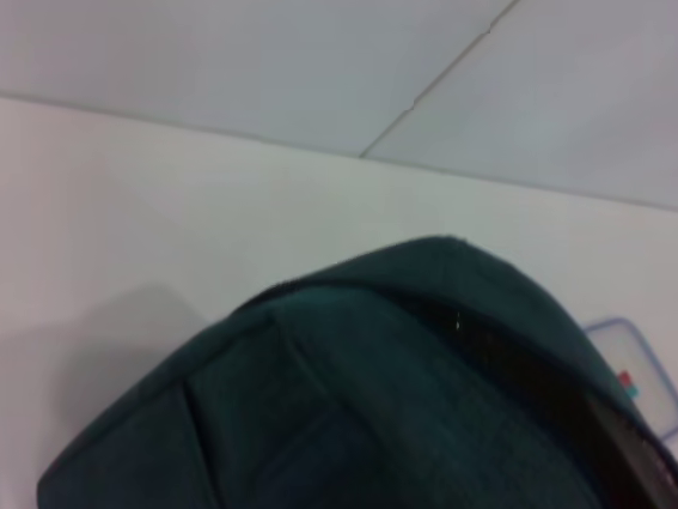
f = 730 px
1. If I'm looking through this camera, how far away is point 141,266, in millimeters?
398
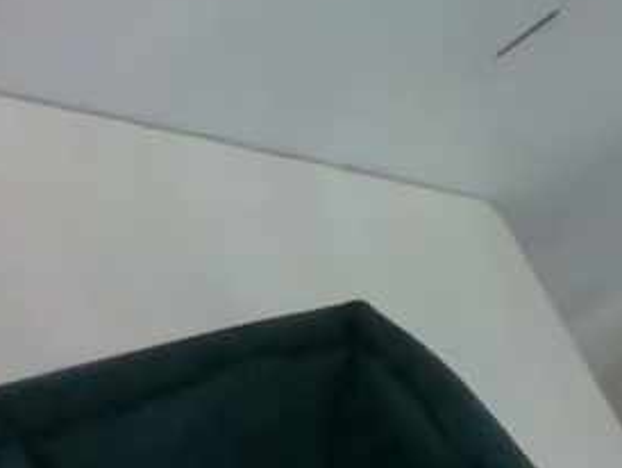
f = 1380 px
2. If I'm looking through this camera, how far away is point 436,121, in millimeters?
749
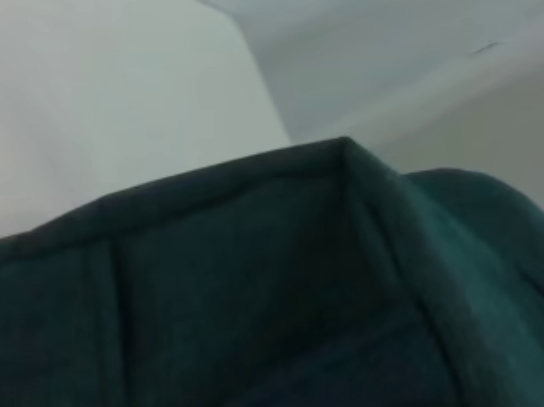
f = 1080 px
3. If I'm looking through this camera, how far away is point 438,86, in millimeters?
1348
